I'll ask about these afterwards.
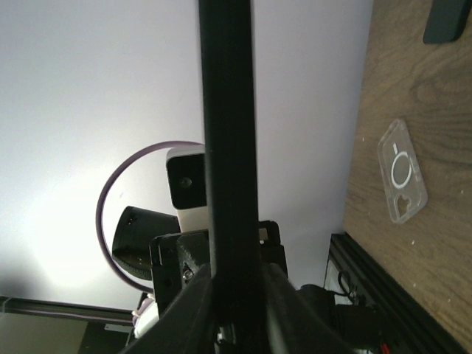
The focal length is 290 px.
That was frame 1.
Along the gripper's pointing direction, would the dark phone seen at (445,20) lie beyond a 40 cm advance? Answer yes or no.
No.
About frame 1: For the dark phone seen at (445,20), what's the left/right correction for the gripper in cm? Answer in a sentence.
The off-center distance of the dark phone seen at (445,20) from the gripper centerline is 25.2 cm to the right.
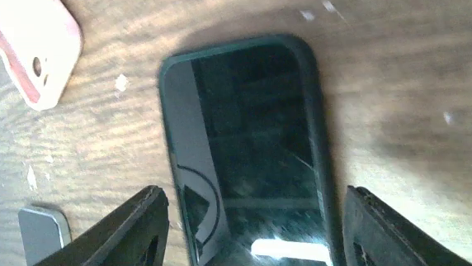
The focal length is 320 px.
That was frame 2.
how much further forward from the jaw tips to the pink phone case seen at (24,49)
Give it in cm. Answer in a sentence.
To be level with the pink phone case seen at (24,49), the gripper must still advance 15.9 cm.
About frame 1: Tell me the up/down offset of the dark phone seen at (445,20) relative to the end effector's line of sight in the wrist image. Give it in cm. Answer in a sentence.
The TCP, moving up or down in the tool frame to center on the dark phone seen at (445,20), needs to go 9.7 cm up.
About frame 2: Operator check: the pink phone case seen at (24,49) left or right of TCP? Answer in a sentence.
With the gripper as reference, the pink phone case seen at (24,49) sits to the left.
